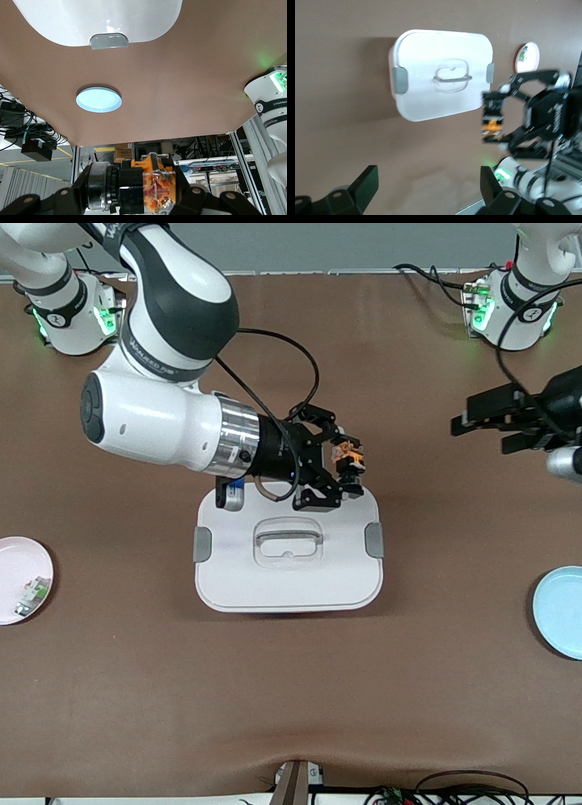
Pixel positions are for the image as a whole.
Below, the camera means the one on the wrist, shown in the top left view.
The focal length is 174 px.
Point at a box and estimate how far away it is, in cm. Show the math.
Location: (99, 20)
Edges: (30, 24), (173, 24)
Apparent size = 173 − 30 = 143 px
Actual size ≈ 22.1 cm
Distance from the camera = focal length × actual size ÷ apparent size = 174 × 22.1 ÷ 143 = 26.9 cm
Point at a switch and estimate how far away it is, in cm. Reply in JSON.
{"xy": [152, 185], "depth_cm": 12.6}
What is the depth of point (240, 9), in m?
0.43
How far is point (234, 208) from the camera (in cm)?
9.1
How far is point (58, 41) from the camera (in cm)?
28.9
